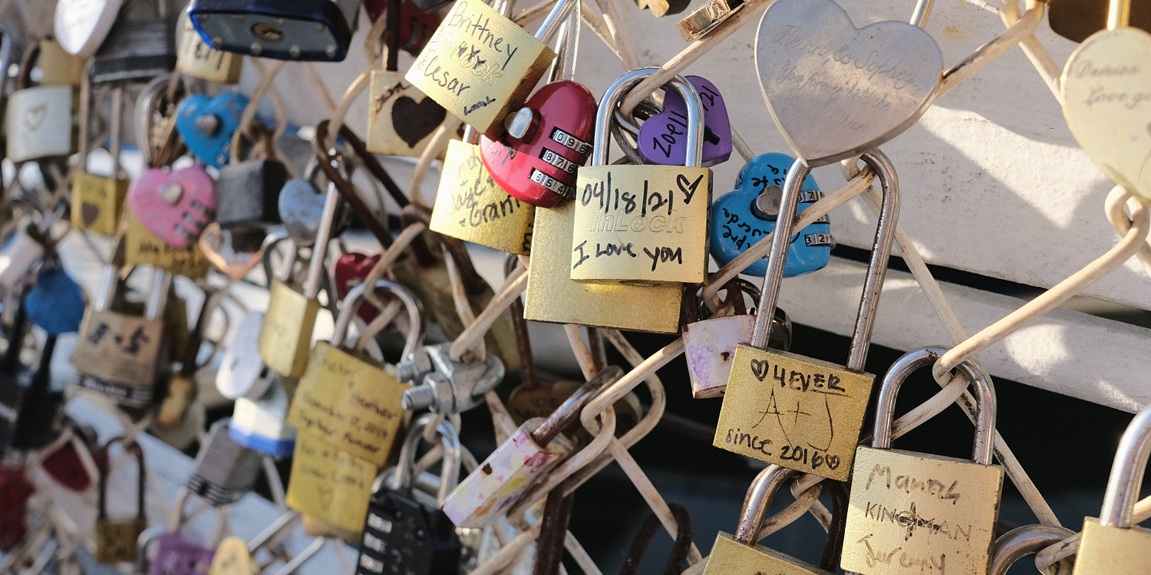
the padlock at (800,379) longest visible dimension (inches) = 4
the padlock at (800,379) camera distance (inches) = 12
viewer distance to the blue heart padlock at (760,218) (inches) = 13
